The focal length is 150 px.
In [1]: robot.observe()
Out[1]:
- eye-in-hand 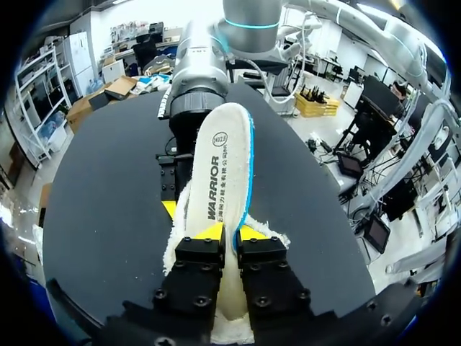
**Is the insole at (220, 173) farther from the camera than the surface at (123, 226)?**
no

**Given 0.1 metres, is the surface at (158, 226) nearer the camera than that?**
no

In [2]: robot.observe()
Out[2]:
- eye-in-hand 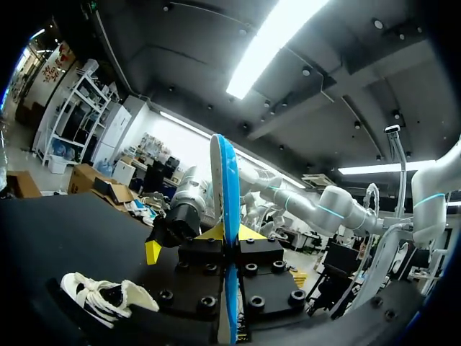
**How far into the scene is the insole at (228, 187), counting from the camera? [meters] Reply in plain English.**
Roughly 0.089 metres.

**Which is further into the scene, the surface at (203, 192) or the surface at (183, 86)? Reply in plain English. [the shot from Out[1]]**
The surface at (183, 86) is more distant.

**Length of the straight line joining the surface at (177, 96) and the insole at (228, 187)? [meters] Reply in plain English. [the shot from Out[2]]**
Approximately 5.298 metres.

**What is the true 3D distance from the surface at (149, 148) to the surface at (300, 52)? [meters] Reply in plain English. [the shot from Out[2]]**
They're about 4.867 metres apart.

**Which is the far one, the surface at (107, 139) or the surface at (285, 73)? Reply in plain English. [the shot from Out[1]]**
The surface at (285, 73), it's more distant.

